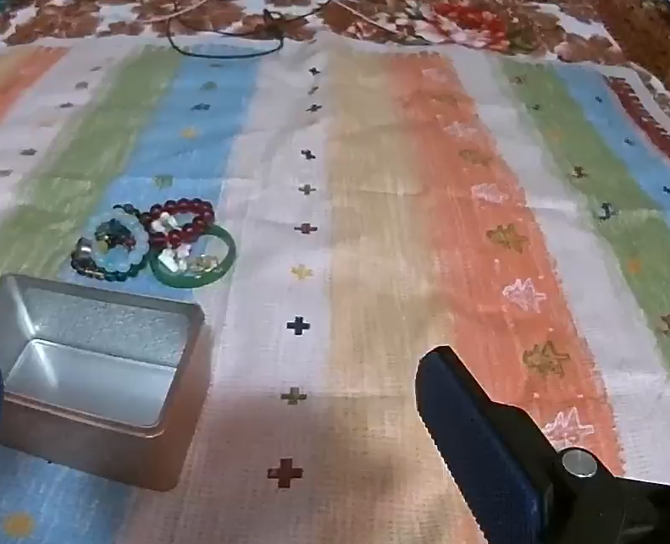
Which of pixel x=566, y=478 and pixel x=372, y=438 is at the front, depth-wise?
It's pixel x=566, y=478.
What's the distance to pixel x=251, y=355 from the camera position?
It's roughly 348 mm from the lens.
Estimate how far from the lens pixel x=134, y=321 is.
307 mm, roughly.
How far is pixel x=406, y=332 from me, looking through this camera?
Depth: 375 mm.
